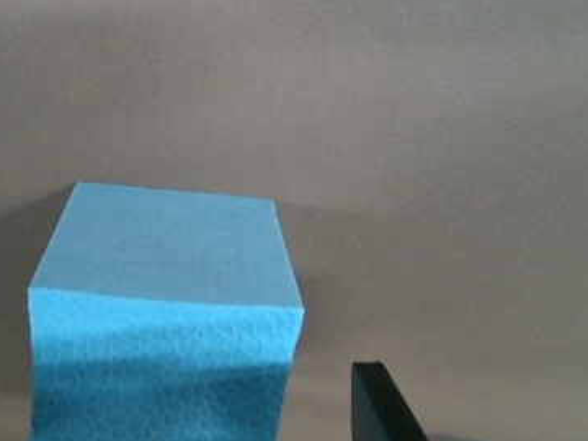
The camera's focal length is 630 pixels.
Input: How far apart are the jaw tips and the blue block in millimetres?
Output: 41 millimetres
